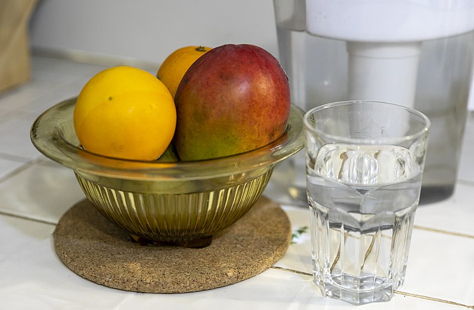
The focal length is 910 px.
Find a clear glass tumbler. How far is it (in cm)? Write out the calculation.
Location: (362, 195)
Opposite edges: (357, 304), (368, 101)
Apparent size = √((368 − 357)² + (304 − 101)²) = 203 px
Actual size ≈ 15.0 cm
Depth = focal length × actual size / apparent size = 910 × 15.0 / 203 = 67.2 cm
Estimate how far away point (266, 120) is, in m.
0.680
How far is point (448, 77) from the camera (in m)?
0.840
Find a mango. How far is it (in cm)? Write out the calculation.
Location: (231, 103)
Opposite edges: (178, 151), (277, 60)
Apparent size = √((277 − 178)² + (151 − 60)²) = 134 px
Actual size ≈ 10.0 cm
Depth = focal length × actual size / apparent size = 910 × 10.0 / 134 = 67.9 cm
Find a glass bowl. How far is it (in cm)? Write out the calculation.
Location: (165, 183)
Opposite edges: (35, 145), (262, 190)
Apparent size = √((262 − 35)² + (190 − 145)²) = 231 px
Actual size ≈ 17.5 cm
Depth = focal length × actual size / apparent size = 910 × 17.5 / 231 = 68.9 cm
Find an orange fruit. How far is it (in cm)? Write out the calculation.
Location: (125, 114)
Opposite edges: (76, 105), (175, 124)
Apparent size = √((175 − 76)² + (124 − 105)²) = 101 px
Actual size ≈ 7.4 cm
Depth = focal length × actual size / apparent size = 910 × 7.4 / 101 = 66.7 cm
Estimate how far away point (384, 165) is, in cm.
67.9
